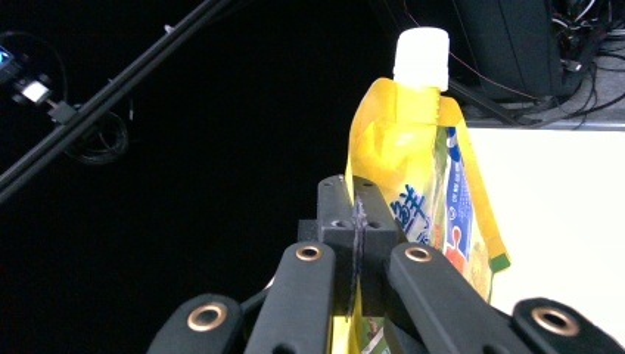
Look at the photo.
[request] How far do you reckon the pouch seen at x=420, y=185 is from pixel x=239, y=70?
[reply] 36.2 inches.
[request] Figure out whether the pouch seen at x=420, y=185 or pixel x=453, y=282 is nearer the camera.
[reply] Pixel x=453, y=282.
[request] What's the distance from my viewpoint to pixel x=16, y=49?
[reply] 27.8 inches.
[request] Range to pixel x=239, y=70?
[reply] 37.7 inches.
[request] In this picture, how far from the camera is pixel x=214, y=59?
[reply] 35.9 inches.
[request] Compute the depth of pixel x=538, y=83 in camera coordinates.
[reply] 48.4 inches.
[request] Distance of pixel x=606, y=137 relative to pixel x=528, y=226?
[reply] 5.1 inches.
